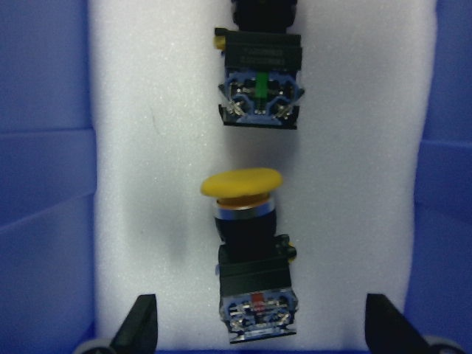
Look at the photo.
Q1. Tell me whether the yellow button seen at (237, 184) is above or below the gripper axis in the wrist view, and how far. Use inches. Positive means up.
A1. 2.2

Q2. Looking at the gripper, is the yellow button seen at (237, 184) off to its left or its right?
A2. left

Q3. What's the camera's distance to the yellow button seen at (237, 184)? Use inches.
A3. 6.0

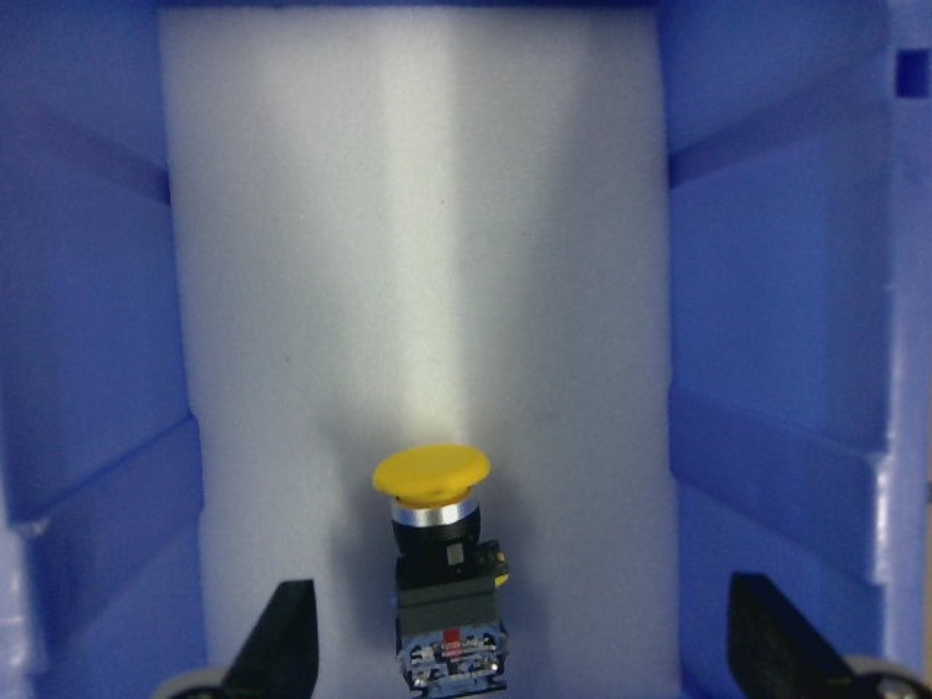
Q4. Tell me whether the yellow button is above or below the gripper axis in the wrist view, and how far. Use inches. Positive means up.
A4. 0.4

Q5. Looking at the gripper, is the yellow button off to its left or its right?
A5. left

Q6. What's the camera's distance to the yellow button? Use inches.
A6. 8.5

